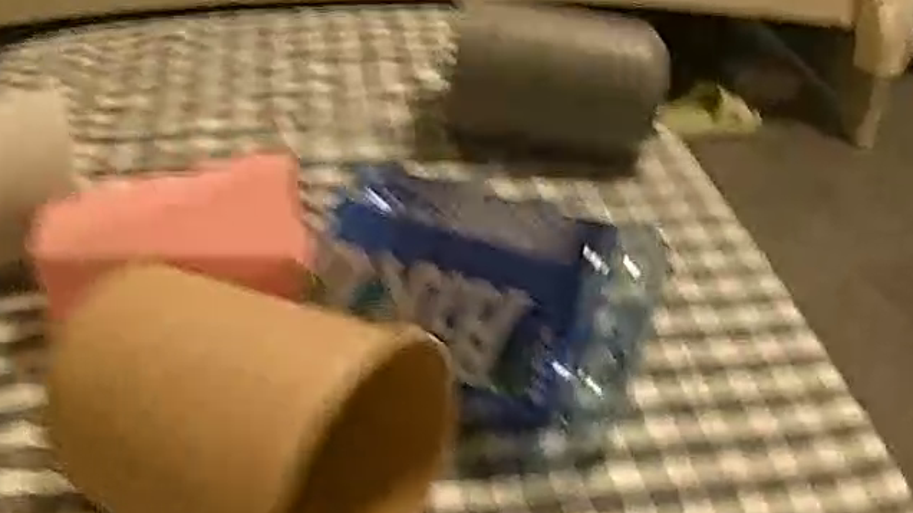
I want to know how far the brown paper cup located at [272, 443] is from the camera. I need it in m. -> 0.186 m.
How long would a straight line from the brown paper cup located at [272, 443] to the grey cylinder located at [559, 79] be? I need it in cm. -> 26.7 cm.
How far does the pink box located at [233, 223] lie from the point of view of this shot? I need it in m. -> 0.279 m.
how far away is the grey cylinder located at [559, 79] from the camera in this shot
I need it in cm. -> 39.0 cm.
